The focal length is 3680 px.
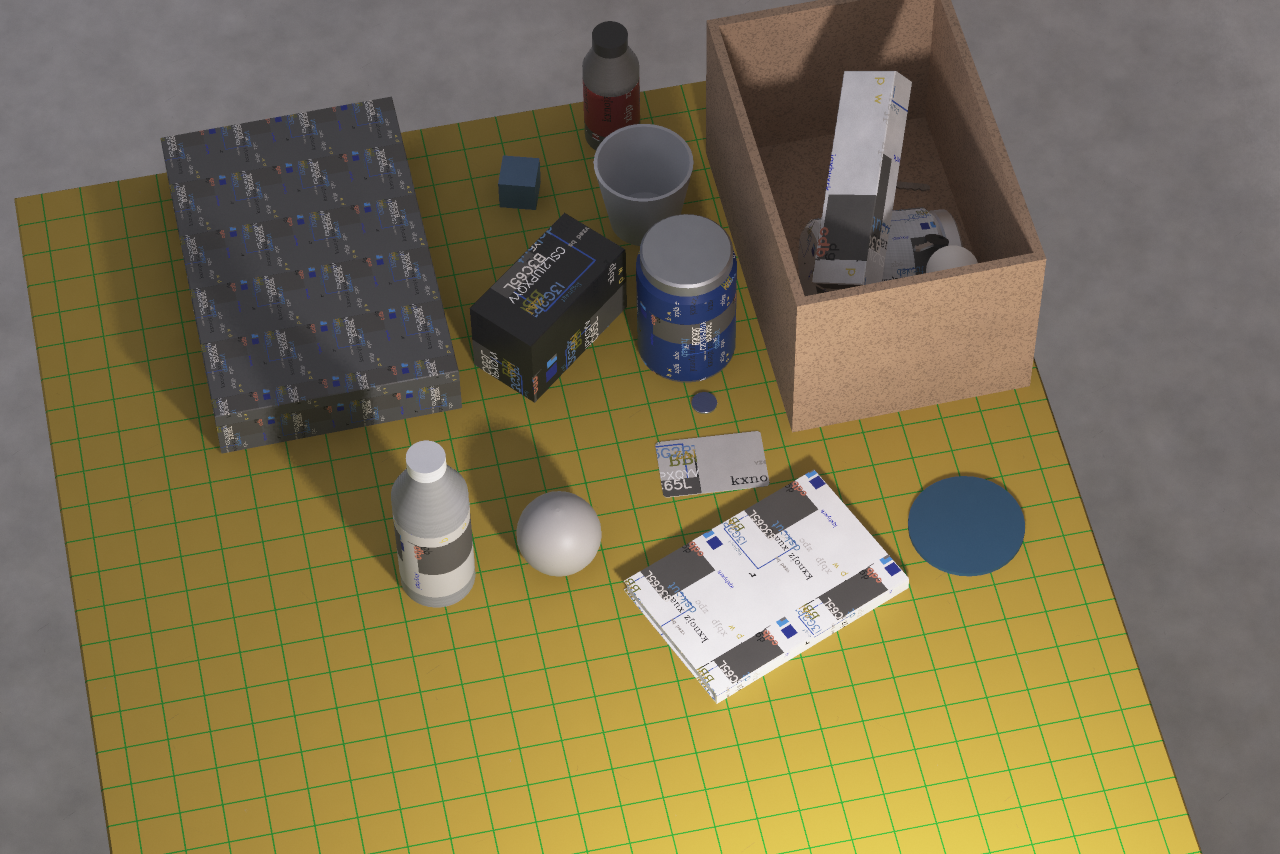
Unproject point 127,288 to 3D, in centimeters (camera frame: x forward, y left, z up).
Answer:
(307.3, 42.7, 11.6)

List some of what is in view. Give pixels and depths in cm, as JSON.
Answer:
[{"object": "block", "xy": [519, 182], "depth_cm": 309.4}, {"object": "box", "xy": [310, 275], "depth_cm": 301.3}]

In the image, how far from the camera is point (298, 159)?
3083mm

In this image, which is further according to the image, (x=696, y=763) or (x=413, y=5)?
(x=413, y=5)

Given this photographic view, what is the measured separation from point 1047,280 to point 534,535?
1.220 meters

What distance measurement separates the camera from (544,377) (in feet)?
9.811

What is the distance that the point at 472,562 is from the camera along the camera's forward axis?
2878 mm

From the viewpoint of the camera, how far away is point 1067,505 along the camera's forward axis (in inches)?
115.69

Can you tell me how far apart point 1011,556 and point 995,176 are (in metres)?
0.306

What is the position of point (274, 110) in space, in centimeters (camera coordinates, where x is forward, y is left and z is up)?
(408.6, 40.5, 35.1)

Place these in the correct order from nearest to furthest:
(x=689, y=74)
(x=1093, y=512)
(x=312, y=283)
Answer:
1. (x=312, y=283)
2. (x=1093, y=512)
3. (x=689, y=74)

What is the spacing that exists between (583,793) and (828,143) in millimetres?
663

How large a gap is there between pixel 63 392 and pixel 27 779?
2.327 ft

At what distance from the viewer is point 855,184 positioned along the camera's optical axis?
2.920 m

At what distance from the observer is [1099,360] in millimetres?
3878

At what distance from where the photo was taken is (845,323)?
2.876m

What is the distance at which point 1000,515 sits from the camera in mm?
2929

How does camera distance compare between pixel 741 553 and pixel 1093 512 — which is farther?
pixel 1093 512
